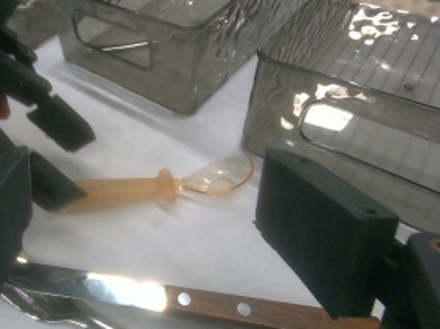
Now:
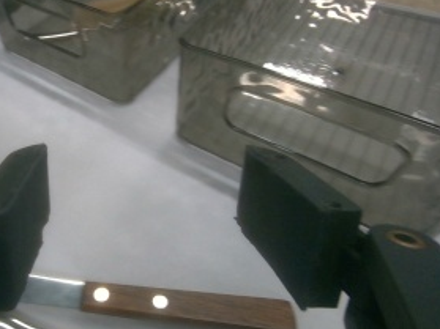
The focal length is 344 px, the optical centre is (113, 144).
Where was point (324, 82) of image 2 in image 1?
hidden
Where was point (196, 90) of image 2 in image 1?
[270, 103]
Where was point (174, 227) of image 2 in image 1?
[246, 237]
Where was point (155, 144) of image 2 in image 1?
[220, 155]
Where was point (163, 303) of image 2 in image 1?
[247, 310]
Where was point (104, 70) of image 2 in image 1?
[171, 82]
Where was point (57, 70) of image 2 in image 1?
[118, 81]
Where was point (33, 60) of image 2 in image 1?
[94, 72]
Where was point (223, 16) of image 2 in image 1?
[293, 31]
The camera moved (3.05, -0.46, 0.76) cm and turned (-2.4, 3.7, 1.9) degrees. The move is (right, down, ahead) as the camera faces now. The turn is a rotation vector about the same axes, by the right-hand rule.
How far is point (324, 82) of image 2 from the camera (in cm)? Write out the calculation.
Match in image 1: hidden, so can't triangulate
Depth by eye ≈ 26.4 cm
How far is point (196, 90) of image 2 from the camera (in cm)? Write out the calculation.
Match in image 1: (270, 103)
Lens distortion: small
Corrected for the turn = (270, 103) rotated by (2.4, -3.7, -1.9) degrees = (243, 85)
Parallax in x = 243 − 196 = 47 px
Pixels from centre = 243 − 113 = 130 px
Depth = (focal length × move right − pixels from centre × move ahead) / parallax = (344 × 3.05 − 130 × 0.76) / 47 = (1049.2 − 98.8) / 47 = 950.4 / 47 = 20.2 cm
